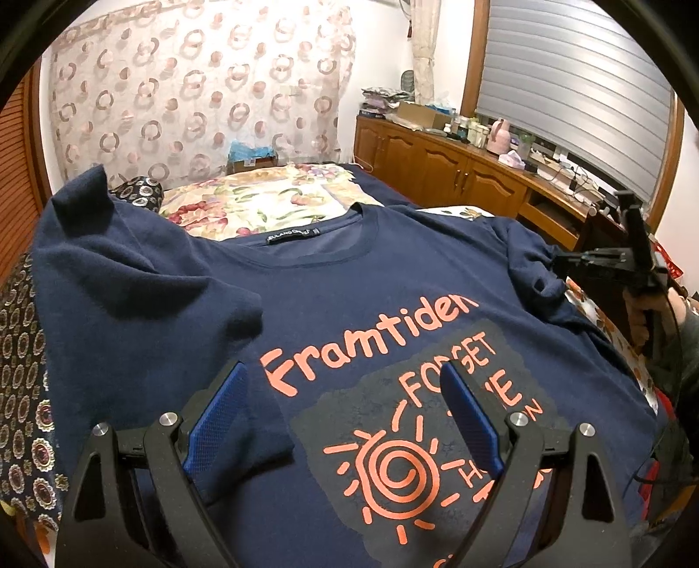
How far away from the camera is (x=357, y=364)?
0.18 metres

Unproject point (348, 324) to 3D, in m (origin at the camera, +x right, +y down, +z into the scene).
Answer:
(0.005, 0.024, 0.204)

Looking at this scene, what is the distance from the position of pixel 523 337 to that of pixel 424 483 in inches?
6.65

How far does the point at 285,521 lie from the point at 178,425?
3.53 inches

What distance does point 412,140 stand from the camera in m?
1.50

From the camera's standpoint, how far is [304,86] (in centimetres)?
147.6

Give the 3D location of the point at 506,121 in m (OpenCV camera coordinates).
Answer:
(0.976, -1.020, 1.127)

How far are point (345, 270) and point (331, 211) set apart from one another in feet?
2.28

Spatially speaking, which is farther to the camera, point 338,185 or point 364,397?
point 338,185

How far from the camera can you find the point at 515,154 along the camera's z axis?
1.07 m

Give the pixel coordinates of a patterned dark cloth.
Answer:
(21, 371)

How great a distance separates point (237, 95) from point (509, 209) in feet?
5.87

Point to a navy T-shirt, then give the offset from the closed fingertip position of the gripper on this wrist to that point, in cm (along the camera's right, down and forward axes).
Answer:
[349, 283], offset (0.7, -4.3, 10.7)

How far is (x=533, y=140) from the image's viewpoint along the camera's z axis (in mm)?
1118

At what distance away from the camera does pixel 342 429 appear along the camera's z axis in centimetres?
14.4

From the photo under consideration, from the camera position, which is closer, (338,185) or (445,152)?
(338,185)

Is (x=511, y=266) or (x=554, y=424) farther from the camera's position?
(x=511, y=266)

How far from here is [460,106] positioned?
143.6 centimetres

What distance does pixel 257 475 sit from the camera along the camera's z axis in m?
0.12
